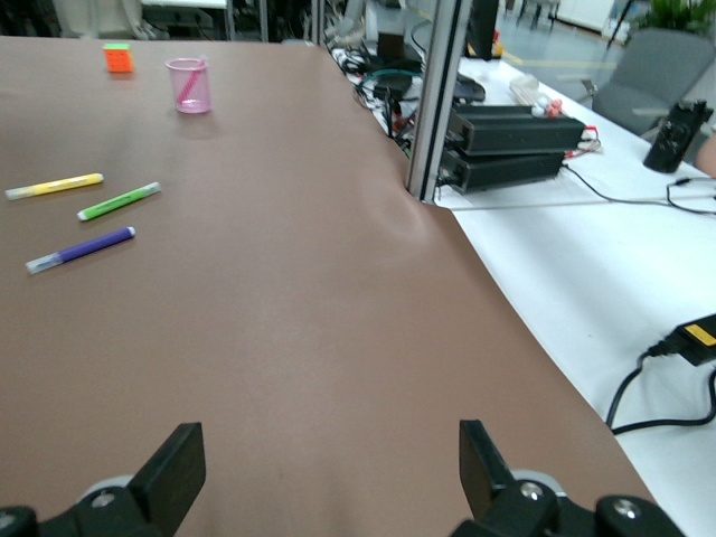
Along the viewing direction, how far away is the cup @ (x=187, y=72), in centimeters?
Roughly 94.2 cm from the viewpoint.
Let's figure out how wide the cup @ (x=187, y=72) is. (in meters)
roughly 0.079 m
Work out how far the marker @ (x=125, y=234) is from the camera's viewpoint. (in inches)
It's 23.7 in away.
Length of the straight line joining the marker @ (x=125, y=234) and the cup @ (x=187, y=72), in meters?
Just about 0.515 m.
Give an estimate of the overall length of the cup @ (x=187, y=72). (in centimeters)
12.0 cm, roughly.
